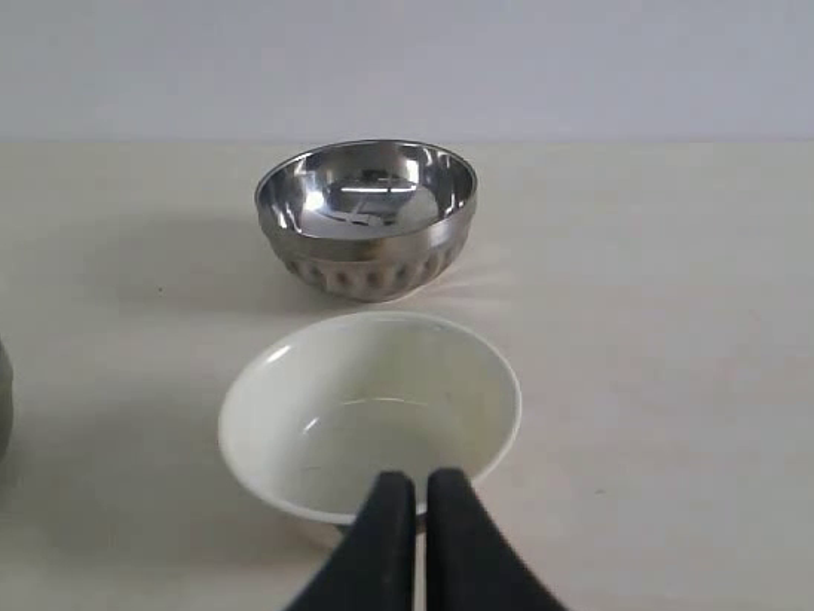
(1) Along the gripper's pointing direction, how far is the fingertip plane from the steel bowl at (366, 219)? (Unit: inches) Reply in plain English.
Solution: 15.2 in more.
(2) Determine whether the steel bowl at (366, 219) is positioned to the right of the gripper in the frame. Write 1 for yes and 0 for no.
Solution: 0
(3) Give the distance from the end effector fingertips to the white bowl at (363, 394). (Unit: inches) Reply in plain English.
Solution: The fingertips are 10.2 in from the white bowl at (363, 394).
